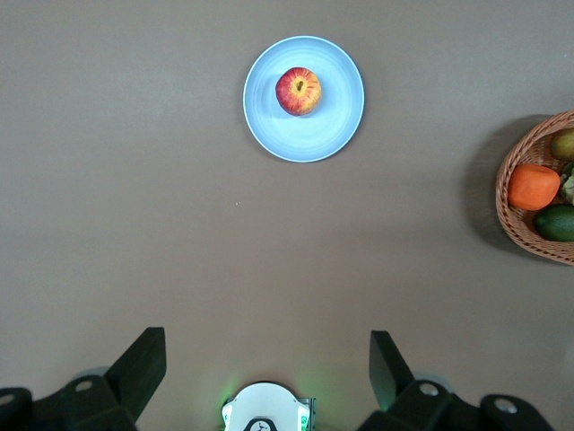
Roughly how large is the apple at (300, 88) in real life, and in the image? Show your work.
Actual span ≈ 7.0 cm
Opposite edges: (282, 107), (315, 74)
Apparent span = sqrt((315 - 282)^2 + (107 - 74)^2) = 47 px
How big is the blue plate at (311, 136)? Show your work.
Actual span ≈ 19.9 cm
Opposite edges: (303, 36), (303, 162)
Apparent span = 162 - 36 = 126 px
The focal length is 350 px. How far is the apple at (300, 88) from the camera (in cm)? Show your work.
Distance from the camera = focal length * actual span / apparent span = 350 * 7.0 / 47 = 52.1 cm
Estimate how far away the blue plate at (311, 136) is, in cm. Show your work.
Distance from the camera = focal length * actual span / apparent span = 350 * 19.9 / 126 = 55.3 cm
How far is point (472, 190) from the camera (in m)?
0.63
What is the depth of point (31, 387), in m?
0.76
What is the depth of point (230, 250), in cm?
66.5
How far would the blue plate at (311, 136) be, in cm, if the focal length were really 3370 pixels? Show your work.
Distance from the camera = focal length * actual span / apparent span = 3370 * 19.9 / 126 = 532.2 cm
